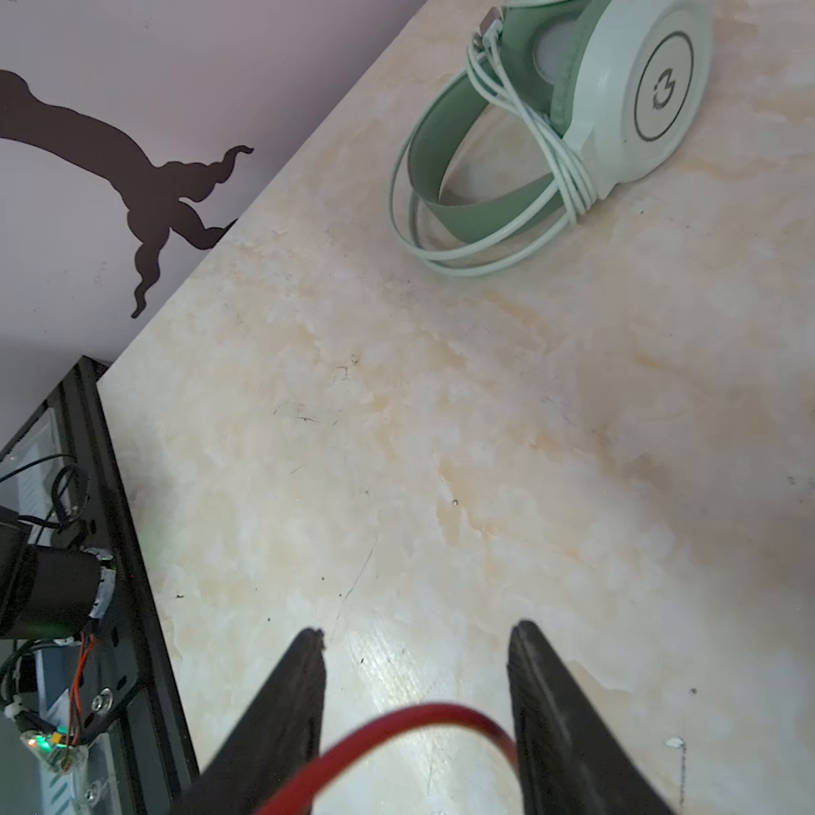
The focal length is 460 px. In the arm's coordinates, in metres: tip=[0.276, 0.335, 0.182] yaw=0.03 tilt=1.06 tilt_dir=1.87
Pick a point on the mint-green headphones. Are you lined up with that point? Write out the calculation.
Mint-green headphones: at (598, 69)
Spot straight below the gripper: (560, 661)
Offset right in the picture: about 0.084 m
Offset up in the picture: about 0.260 m
Picture right, in the arm's axes = (cos(yaw), sin(yaw)) = (cos(0.03), sin(0.03)) = (1.000, 0.030)
Picture up, in the arm's axes = (-sin(yaw), cos(yaw)) = (-0.030, 1.000)
Move = offset right * picture right + offset up * picture up = 0.084 * (1.000, 0.030) + 0.260 * (-0.030, 1.000) = (0.076, 0.263) m
New position = tip + move = (0.276, 0.335) + (0.076, 0.263) = (0.352, 0.598) m
Distance to move = sqrt(0.076^2 + 0.263^2) = 0.274 m
Lined up (within 0.02 m)? 0.274 >= 0.02, so no
